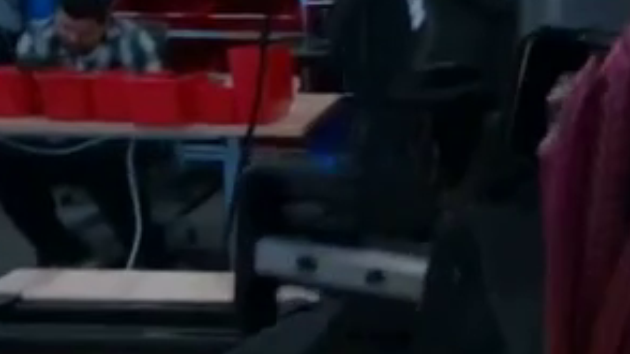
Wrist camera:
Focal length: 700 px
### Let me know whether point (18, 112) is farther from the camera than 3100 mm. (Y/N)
N.

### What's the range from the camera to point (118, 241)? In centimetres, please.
302.7 cm.

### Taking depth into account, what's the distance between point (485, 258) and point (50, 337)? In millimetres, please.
497 mm.

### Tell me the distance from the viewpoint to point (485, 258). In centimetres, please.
16.1 cm.

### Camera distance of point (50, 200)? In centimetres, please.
328.6 cm.

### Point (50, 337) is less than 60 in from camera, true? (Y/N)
Y.

